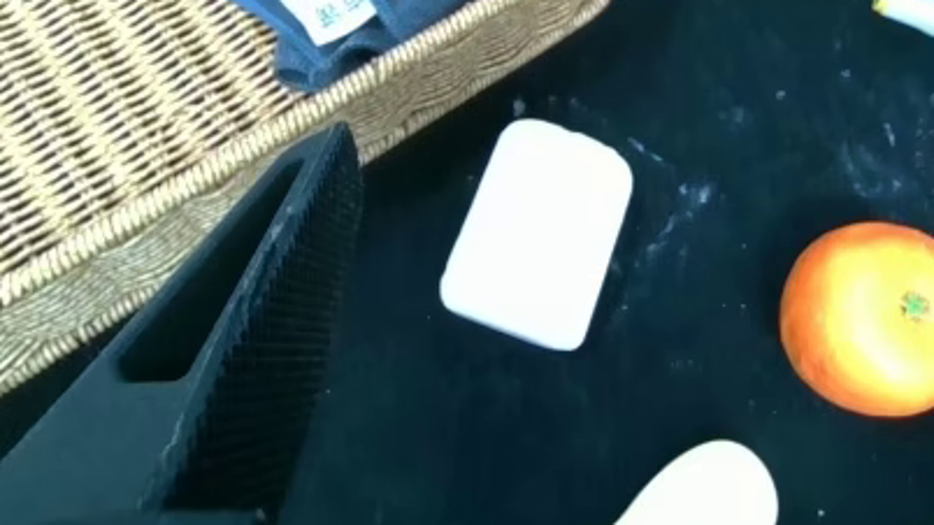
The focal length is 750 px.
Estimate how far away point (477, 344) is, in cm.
29.9
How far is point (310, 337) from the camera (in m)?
0.097
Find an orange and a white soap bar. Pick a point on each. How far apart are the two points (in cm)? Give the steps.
Orange: at (881, 337), depth ≈ 27.0 cm
White soap bar: at (535, 245), depth ≈ 29.5 cm
Gap in the image plane ≈ 13.0 cm
Depth gap = 29.5 − 27.0 = 2.5 cm
Distance = √(gap in the image plane² + depth gap²) = √(13.0² + 2.5²) = 13.2 cm
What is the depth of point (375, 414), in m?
0.284
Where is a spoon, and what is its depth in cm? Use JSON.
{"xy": [695, 521], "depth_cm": 27.9}
